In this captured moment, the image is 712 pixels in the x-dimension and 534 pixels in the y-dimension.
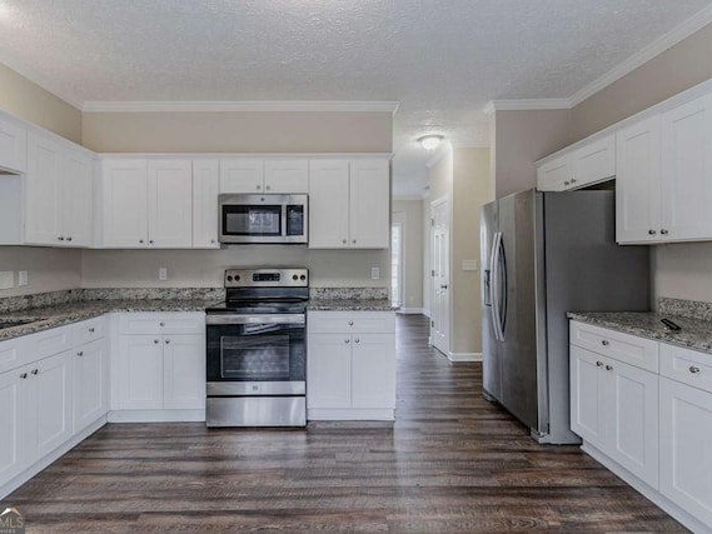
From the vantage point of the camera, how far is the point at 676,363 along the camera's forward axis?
2046 mm

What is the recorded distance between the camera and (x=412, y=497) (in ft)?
7.53

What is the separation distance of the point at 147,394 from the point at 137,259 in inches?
50.5

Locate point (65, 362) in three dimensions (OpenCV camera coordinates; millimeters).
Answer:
(-1903, 623, 2662)

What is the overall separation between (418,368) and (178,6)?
414 centimetres

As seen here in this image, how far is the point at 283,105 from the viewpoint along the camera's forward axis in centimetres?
381

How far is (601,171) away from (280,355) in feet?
8.94

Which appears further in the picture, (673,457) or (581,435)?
(581,435)

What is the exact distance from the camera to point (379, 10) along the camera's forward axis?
245cm

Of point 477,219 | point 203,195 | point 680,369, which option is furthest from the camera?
point 477,219

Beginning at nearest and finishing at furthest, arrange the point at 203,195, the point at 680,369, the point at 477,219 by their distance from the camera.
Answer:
the point at 680,369
the point at 203,195
the point at 477,219

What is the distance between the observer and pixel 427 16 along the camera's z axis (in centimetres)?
252

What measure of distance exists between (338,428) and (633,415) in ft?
6.37

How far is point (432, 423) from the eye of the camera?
3314 mm

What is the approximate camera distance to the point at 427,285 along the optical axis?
31.5 ft

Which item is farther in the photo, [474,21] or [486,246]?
[486,246]

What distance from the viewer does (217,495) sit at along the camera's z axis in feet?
7.48

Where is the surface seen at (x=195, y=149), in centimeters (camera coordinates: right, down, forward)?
(-150, -110, 383)

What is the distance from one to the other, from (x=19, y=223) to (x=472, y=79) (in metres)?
3.50

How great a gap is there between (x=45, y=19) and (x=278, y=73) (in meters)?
1.50

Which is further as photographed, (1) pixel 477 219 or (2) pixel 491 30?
(1) pixel 477 219

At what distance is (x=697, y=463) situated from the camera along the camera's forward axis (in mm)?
1933

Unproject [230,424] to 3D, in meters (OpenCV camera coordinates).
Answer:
(-0.97, 1.22, 3.18)
